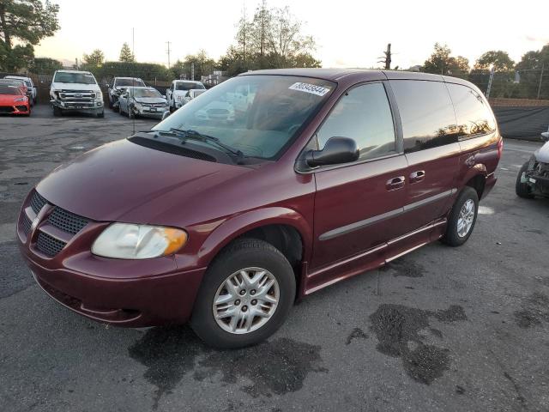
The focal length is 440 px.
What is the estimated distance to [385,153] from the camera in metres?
3.37

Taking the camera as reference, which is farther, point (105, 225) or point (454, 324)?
point (454, 324)

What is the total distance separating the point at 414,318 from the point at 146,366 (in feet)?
6.29

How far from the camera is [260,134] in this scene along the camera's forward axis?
3.04 metres

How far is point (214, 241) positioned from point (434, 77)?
297 centimetres

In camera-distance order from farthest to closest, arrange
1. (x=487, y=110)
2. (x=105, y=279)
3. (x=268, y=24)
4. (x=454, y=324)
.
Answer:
1. (x=268, y=24)
2. (x=487, y=110)
3. (x=454, y=324)
4. (x=105, y=279)

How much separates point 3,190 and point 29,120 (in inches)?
429

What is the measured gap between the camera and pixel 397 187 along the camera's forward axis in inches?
135

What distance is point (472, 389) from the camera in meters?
2.50

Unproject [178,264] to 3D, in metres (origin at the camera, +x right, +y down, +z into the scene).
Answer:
(-0.50, 0.31, 2.29)

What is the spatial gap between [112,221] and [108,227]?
0.04m

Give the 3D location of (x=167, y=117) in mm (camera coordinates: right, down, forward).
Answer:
(-962, -800, 3961)

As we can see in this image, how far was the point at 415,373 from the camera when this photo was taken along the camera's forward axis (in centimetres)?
261

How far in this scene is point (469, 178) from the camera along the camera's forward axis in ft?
14.5

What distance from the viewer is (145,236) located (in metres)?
2.27

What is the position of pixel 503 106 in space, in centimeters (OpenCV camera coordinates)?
(919, -402, 1767)

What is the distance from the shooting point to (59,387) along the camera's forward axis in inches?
91.7

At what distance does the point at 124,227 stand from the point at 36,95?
1105 inches

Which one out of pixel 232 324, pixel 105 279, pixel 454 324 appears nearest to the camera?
pixel 105 279

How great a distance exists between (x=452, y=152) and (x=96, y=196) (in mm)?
3102

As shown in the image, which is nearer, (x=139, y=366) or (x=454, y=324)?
(x=139, y=366)

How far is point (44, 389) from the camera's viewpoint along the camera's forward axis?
90.8 inches

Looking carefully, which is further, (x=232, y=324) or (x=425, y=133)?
(x=425, y=133)
